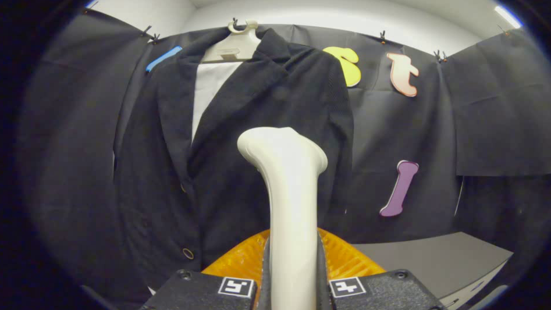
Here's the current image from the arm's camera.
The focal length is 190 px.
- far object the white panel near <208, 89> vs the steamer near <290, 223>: The white panel.
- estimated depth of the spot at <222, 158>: 24.1 cm.
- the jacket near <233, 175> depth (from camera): 23.8 cm.
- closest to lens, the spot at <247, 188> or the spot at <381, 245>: The spot at <247, 188>.
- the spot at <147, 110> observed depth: 24.4 cm.
